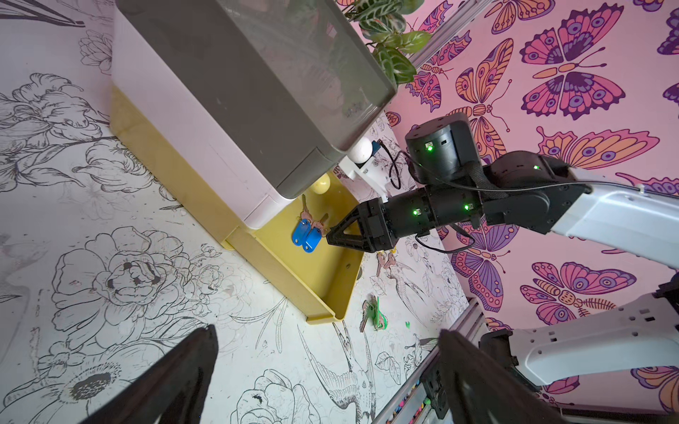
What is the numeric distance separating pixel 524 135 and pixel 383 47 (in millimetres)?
544

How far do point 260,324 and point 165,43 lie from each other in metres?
0.277

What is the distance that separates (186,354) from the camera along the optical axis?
0.077 metres

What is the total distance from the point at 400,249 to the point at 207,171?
451 mm

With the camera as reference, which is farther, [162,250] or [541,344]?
[541,344]

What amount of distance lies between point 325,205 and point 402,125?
55.4cm

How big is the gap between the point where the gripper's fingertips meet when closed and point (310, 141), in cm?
11.8

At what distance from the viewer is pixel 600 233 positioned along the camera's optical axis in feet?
0.753

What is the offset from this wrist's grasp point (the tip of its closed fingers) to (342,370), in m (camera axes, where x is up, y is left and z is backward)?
(-0.167, -0.019, -0.245)

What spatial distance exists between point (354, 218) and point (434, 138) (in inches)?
5.37

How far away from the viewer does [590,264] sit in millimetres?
548

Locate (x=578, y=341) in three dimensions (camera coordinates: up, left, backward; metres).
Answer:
(-0.177, -0.354, -0.337)

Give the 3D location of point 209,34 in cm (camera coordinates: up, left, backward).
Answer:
(10.7, 7.8, -15.6)

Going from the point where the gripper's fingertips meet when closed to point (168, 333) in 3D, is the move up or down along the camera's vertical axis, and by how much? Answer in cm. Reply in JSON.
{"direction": "down", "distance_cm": 6.6}

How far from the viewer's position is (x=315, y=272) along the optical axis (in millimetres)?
372

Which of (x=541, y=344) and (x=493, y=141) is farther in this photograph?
(x=493, y=141)

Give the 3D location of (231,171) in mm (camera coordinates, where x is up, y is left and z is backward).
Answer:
(31, 89, -218)

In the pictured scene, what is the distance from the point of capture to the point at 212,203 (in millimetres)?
258

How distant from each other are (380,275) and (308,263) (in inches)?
6.95

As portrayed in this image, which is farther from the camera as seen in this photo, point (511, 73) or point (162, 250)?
point (511, 73)

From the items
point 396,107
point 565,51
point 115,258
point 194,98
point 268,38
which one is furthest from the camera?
point 396,107

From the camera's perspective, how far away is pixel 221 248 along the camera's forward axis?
0.979ft

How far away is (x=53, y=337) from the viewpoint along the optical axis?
189mm

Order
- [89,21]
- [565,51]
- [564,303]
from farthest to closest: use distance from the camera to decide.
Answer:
[564,303]
[565,51]
[89,21]

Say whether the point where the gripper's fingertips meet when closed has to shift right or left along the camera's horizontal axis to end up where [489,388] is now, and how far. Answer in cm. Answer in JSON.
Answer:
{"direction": "right", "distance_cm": 4.9}

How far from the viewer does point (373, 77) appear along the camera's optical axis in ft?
0.921

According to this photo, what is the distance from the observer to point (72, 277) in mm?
208
